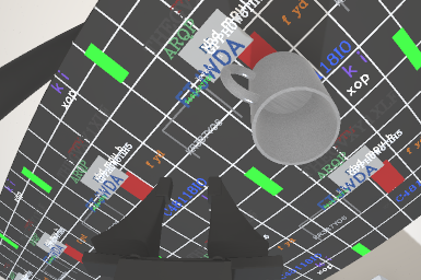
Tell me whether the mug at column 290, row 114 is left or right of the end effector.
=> right
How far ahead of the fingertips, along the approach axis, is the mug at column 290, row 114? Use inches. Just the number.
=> 7.2
